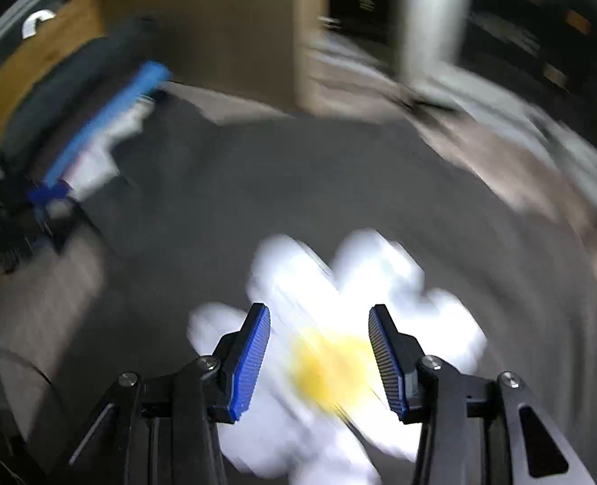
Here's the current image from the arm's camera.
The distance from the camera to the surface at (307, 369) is 16.9 centimetres.
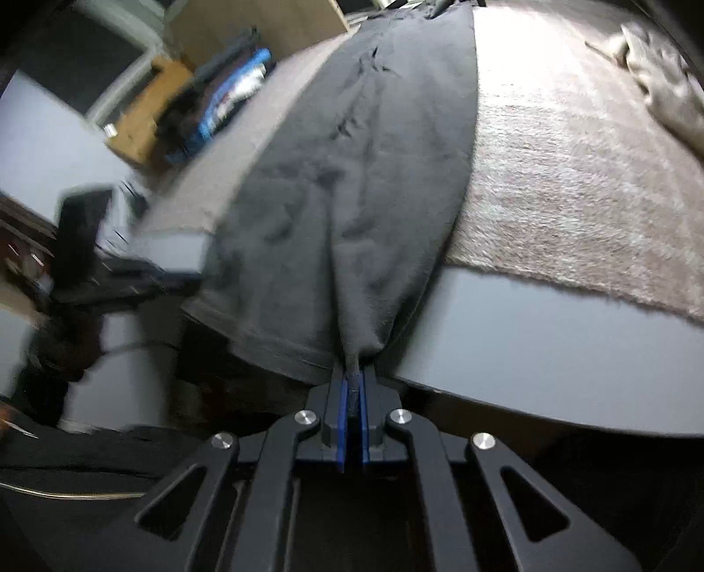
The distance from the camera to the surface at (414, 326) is 12.8 centimetres.
